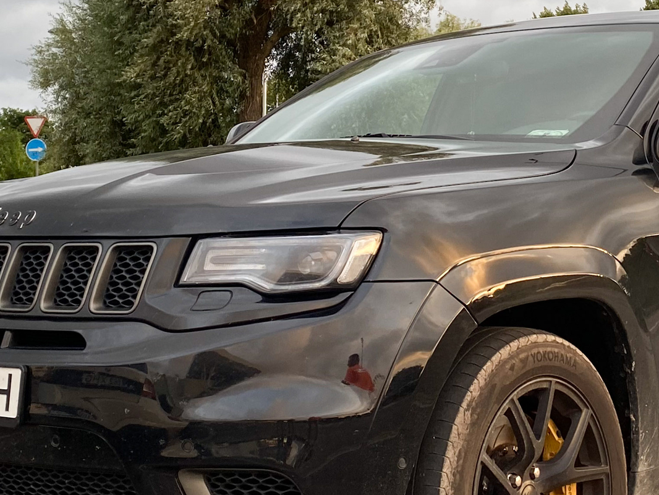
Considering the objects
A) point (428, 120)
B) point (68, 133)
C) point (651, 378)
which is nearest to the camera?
point (651, 378)

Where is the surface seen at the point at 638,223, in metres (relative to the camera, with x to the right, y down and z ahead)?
(0.81, -0.06, 3.84)

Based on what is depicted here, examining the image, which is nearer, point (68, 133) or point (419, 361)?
point (419, 361)

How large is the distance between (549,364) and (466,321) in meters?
0.31

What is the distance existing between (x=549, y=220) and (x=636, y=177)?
1.49ft

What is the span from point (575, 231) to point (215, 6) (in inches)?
1050

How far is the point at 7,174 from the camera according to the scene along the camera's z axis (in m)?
76.6

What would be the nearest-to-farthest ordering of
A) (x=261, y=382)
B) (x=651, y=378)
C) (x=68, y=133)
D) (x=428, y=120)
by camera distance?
(x=261, y=382) < (x=651, y=378) < (x=428, y=120) < (x=68, y=133)

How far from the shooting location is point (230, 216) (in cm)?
327

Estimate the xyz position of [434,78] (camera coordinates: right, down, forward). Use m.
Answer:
(0.35, -0.56, 4.84)

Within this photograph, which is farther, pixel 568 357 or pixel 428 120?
pixel 428 120

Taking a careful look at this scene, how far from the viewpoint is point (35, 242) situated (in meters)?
3.46

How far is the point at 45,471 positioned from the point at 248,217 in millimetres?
733

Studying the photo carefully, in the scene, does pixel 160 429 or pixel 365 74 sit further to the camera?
pixel 365 74

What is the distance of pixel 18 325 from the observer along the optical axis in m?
3.39

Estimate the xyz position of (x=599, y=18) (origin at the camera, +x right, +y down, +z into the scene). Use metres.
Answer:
(0.89, -0.75, 4.77)

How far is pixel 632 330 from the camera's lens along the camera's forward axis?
12.4 feet

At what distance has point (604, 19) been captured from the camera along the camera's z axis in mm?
4735

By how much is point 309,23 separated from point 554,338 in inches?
1027

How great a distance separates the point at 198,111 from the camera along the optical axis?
97.7ft

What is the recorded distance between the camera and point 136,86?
100 ft

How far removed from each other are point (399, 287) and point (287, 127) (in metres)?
1.83

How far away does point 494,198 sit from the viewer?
352 centimetres
